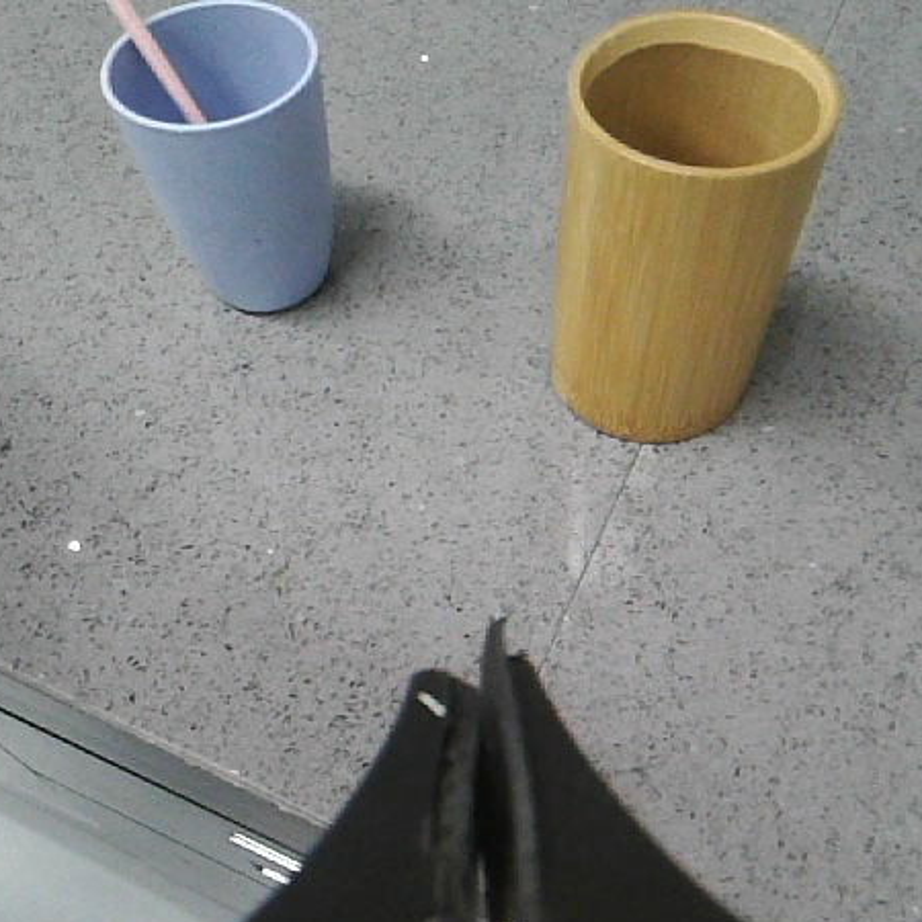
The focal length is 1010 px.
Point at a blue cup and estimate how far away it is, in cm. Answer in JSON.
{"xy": [238, 179], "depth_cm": 36.5}
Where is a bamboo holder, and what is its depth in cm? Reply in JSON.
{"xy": [701, 113], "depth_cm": 35.0}
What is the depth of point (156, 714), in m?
0.337
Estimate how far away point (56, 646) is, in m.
0.352
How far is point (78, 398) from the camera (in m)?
0.416
